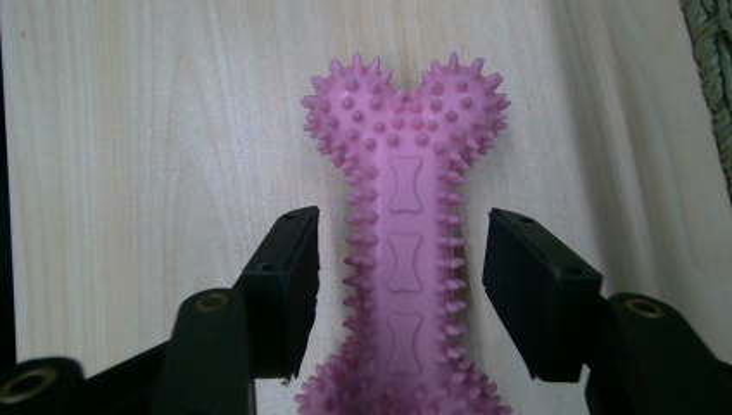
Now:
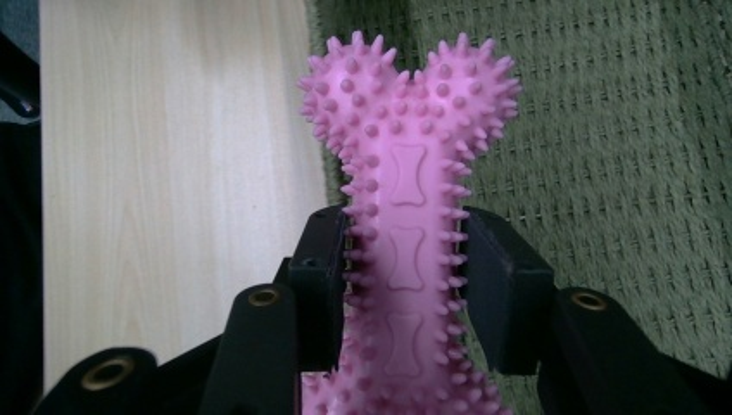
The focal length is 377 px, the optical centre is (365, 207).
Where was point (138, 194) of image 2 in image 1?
[208, 31]
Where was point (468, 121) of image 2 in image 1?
moved
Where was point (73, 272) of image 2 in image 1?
[72, 191]
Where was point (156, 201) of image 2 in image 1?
[246, 44]
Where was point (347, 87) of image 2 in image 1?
moved
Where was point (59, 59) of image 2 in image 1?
out of view
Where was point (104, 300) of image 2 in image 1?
[142, 247]
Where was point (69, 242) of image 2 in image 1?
[62, 132]
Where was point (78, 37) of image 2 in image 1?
out of view
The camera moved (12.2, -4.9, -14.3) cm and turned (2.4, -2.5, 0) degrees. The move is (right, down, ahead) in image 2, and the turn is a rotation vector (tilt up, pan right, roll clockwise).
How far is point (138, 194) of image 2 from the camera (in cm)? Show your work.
Match in image 1: (208, 31)
Lens distortion: small
Corrected for the turn = (208, 31) rotated by (-2.4, 2.5, 0) degrees = (230, 53)
Disparity in y = 53 - 194 = -141 px
Pixels from centre = 53 - 207 = -154 px
Depth = (focal length * move down - pixels from centre * move ahead) / disparity = (377 * (-4.9) - (-154) * (-14.3)) / (-141) = (-1847.3 - 2202.2) / (-141) = -4049.5 / (-141) = 28.7 cm
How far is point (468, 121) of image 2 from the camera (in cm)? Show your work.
Match in image 1: it moved, so can't triangulate
Depth by eye ≈ 7.7 cm
